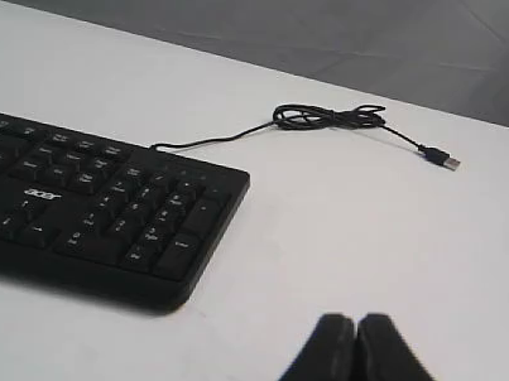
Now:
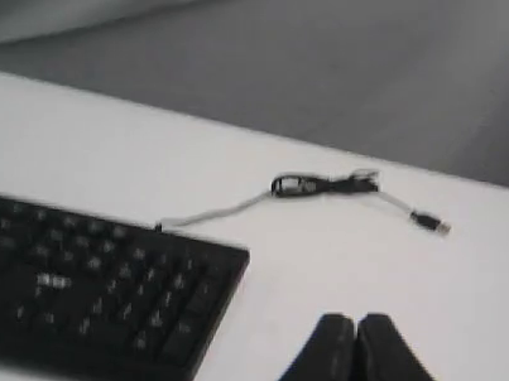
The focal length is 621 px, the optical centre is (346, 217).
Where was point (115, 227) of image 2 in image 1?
[108, 144]
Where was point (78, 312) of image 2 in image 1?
[68, 225]
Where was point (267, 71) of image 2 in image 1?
[269, 10]
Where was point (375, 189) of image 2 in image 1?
[381, 124]
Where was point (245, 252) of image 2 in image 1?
[245, 177]
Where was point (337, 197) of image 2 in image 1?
[342, 130]
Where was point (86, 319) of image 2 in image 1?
[76, 233]
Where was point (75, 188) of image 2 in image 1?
[67, 109]
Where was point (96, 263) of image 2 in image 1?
[87, 178]
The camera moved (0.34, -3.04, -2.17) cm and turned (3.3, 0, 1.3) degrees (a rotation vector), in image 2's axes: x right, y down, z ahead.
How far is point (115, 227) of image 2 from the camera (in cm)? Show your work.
Same point in image 1: (108, 144)
Lens distortion: small
Corrected for the turn = (108, 144) rotated by (-3.3, 0, -1.3) degrees = (108, 185)
Parallax in y = 185 - 227 = -42 px
Pixels from centre = 185 - 217 = -32 px
Depth = (focal length × move down - pixels from centre × move ahead) / parallax = (621 × (-3.04) - (-32) × (-2.17)) / (-42) = (-1887.84 - 69.44) / (-42) = -1957.28 / (-42) = 46.6 cm
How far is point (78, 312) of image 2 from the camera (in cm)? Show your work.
Same point in image 1: (68, 225)
Lens distortion: small
Corrected for the turn = (68, 225) rotated by (-3.3, 0, -1.3) degrees = (68, 267)
Parallax in y = 267 - 312 = -45 px
Pixels from centre = 267 - 217 = 50 px
Depth = (focal length × move down - pixels from centre × move ahead) / parallax = (621 × (-3.04) - 50 × (-2.17)) / (-45) = (-1887.84 - (-108.5)) / (-45) = -1779.34 / (-45) = 39.5 cm
